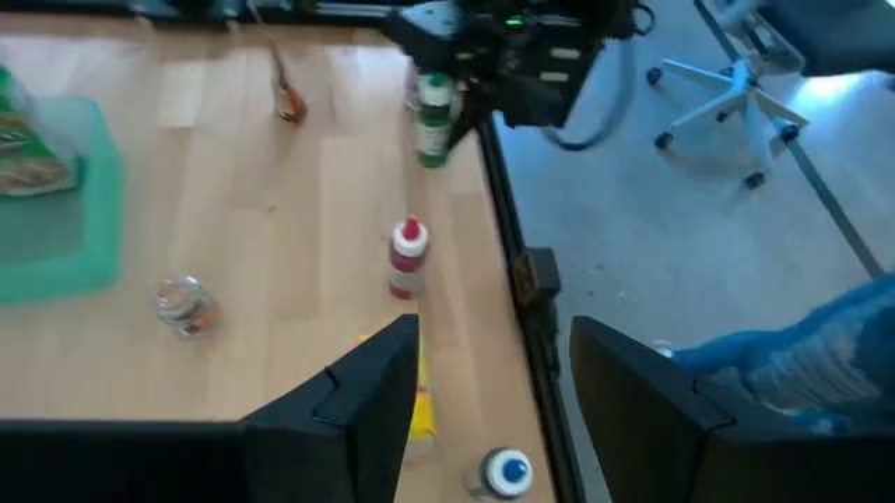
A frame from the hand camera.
Operator: By how much, and which way, is the white cap at <409, 245> off to the side of the gripper? No need to be exact. Reply in plain English.
Robot: That's 5 centimeters to the left.
Operator: Depth reading at the white cap at <409, 245>? No need to be exact. Reply in plain English.
Robot: 37 centimeters from the camera.
Operator: Operator check: the green bottle at <437, 90> left or right of TCP? Reply in plain English.
Robot: The green bottle at <437, 90>? left.
Operator: In the wrist image, what vertical offset does the green bottle at <437, 90> have from the end effector's pointing axis? No need to be exact. Reply in plain English.
Robot: Jog 6 centimeters up.
Operator: Would a 50 centimeters advance of the TCP along its approach vector fall short of the green bottle at <437, 90>? Yes or no?
Robot: no
